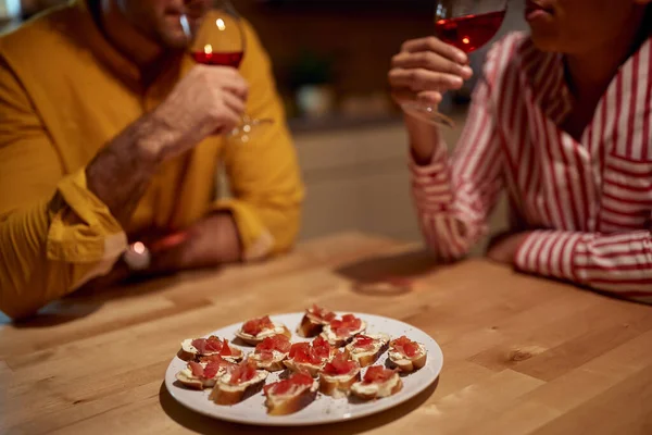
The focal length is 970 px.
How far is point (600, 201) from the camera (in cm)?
132.8
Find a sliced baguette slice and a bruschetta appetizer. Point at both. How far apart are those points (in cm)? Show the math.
Sliced baguette slice: at (197, 355), depth ~ 102.8 cm
Bruschetta appetizer: at (209, 349), depth ~ 103.0 cm
Difference across the image ~ 1.4 cm
Depth difference = 103.0 - 102.8 = 0.2 cm
Total distance = sqrt(difference across the image**2 + depth difference**2) = sqrt(1.4**2 + 0.2**2) = 1.4 cm
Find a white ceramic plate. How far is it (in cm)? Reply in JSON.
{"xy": [322, 401], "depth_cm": 93.9}
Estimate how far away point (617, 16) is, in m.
1.26
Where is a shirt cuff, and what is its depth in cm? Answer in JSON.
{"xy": [83, 226], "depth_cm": 120.1}
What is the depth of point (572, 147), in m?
1.33
